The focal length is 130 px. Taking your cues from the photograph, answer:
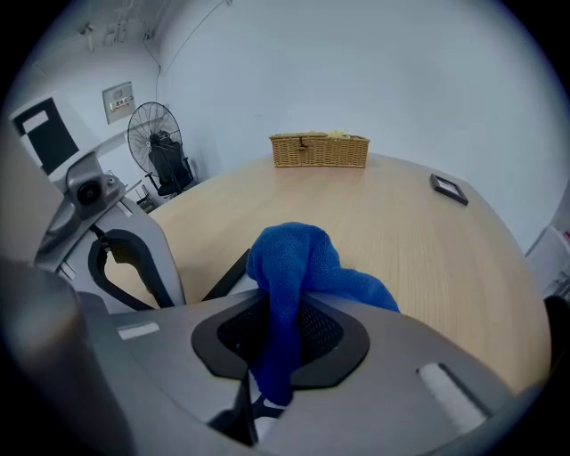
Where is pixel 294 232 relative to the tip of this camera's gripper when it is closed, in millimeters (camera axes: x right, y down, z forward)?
(13, -46, 3)

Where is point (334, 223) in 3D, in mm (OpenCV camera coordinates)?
(72, 0, 197)

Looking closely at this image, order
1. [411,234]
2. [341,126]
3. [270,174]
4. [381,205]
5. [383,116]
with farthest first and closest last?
1. [341,126]
2. [383,116]
3. [270,174]
4. [381,205]
5. [411,234]

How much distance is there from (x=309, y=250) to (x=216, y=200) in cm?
26.9

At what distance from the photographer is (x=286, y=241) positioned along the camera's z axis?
105mm

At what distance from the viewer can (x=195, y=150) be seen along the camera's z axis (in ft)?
4.873

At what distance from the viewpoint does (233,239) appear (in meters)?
0.190

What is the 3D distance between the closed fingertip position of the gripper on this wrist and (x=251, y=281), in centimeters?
3.6

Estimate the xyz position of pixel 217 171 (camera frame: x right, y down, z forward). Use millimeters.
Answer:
(-844, -643, 1476)

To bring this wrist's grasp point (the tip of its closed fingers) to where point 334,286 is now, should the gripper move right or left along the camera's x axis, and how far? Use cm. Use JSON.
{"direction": "right", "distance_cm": 4.5}

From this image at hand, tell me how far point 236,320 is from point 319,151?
438mm

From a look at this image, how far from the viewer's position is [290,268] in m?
0.095

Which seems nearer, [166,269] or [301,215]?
[166,269]

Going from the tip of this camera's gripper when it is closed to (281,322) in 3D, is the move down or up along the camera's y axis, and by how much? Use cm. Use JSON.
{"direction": "down", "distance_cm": 1.8}

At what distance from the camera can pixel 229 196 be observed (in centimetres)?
30.3

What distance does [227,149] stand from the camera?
1163mm

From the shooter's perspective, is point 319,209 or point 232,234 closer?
point 232,234

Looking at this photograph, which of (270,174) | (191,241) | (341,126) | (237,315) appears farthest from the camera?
(341,126)

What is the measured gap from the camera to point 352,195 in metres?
0.257

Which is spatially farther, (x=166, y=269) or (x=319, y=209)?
(x=319, y=209)

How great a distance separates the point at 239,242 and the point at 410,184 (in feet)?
1.451

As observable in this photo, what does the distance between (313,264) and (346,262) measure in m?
0.061

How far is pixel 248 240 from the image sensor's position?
0.186 m

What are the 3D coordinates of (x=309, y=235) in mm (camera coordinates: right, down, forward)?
(19, 10, 112)

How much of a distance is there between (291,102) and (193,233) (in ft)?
2.843

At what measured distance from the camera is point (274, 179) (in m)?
0.354

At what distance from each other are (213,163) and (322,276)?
1.796m
